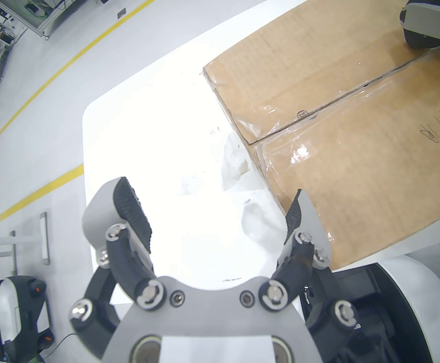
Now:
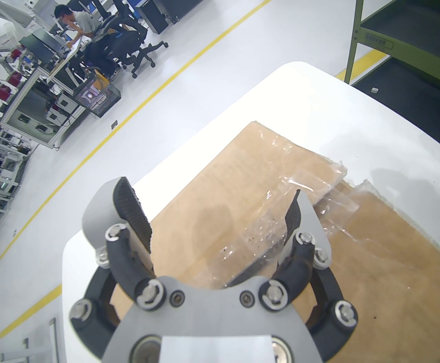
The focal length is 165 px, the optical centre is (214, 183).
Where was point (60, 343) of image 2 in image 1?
[51, 235]
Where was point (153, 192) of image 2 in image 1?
[214, 51]
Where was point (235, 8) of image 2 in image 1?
out of view
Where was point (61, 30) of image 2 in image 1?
out of view
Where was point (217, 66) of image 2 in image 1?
out of view
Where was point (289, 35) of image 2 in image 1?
out of view
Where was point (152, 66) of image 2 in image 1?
out of view
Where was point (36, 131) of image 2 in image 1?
[26, 10]
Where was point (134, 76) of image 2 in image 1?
out of view
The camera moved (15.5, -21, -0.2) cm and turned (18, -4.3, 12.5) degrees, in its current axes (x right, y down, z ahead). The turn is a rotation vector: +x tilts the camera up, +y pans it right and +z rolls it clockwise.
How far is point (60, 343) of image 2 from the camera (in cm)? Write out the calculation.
Same point in image 1: (51, 235)
Lens distortion: too large to triangulate
Depth ≈ 120.0 cm
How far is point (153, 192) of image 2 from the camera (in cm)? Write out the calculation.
Same point in image 1: (214, 51)
Lens distortion: too large to triangulate
Depth ≈ 47.2 cm
